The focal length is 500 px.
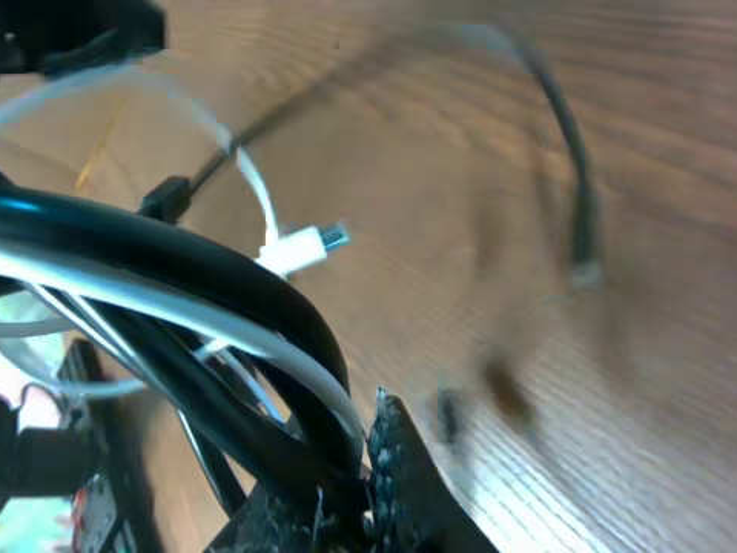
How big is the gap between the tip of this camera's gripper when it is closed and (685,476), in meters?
0.162

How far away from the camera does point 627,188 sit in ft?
0.771

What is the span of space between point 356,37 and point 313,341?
39.7 centimetres

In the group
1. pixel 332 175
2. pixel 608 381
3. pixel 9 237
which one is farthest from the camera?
pixel 332 175

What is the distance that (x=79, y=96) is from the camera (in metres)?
0.805

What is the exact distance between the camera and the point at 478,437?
0.248 metres

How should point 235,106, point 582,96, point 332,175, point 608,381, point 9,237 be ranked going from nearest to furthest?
1. point 9,237
2. point 608,381
3. point 582,96
4. point 332,175
5. point 235,106

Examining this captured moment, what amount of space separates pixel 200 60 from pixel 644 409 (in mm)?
653

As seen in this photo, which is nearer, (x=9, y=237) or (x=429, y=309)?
(x=9, y=237)

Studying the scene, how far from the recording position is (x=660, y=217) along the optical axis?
0.222m

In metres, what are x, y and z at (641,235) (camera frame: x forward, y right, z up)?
(0.226, 0.119, 0.018)

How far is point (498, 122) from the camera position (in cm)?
29.5

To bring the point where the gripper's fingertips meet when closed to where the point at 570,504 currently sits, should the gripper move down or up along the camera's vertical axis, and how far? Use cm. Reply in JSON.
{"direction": "down", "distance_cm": 6.1}

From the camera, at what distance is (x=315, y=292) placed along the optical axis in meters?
0.359

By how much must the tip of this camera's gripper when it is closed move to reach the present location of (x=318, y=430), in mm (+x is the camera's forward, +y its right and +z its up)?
(-13, -2, 9)

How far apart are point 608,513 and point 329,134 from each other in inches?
12.50

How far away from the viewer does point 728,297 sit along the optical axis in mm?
198

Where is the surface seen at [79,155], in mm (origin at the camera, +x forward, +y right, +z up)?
(846, -513, 214)

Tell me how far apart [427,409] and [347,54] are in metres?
0.302

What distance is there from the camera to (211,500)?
37.1 centimetres

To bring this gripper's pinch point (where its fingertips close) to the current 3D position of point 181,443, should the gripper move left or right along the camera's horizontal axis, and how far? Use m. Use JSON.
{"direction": "left", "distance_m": 0.155}

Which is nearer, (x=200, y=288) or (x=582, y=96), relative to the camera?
(x=200, y=288)

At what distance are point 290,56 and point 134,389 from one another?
14.74 inches

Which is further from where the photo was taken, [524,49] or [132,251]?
[524,49]

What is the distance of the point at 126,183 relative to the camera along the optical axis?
0.714 metres

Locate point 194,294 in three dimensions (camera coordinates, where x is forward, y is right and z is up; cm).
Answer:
(6.9, -2.5, -0.3)

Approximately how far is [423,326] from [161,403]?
0.301 meters
